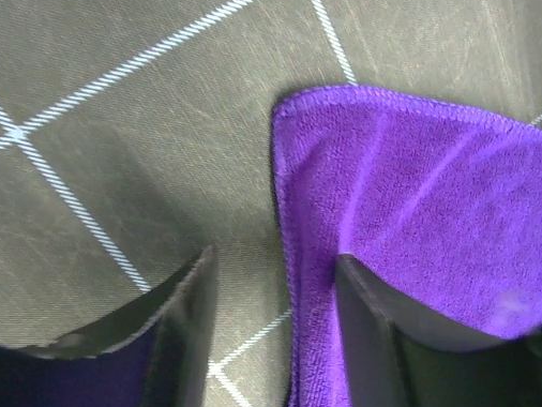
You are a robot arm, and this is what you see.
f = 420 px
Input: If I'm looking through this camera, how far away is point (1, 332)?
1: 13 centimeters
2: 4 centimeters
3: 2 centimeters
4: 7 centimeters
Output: 1: 13 centimeters
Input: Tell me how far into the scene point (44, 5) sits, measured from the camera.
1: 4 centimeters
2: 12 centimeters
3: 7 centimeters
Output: 2: 12 centimeters
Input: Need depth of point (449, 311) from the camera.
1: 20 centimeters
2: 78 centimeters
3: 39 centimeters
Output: 1: 20 centimeters
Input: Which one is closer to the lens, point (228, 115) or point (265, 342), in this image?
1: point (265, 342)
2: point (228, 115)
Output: 2: point (228, 115)
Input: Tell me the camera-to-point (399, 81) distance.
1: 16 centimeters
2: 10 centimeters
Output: 1: 16 centimeters
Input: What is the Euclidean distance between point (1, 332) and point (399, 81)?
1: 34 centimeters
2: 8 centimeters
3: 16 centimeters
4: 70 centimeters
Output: 3: 16 centimeters
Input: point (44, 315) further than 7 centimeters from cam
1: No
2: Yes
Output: 2: Yes
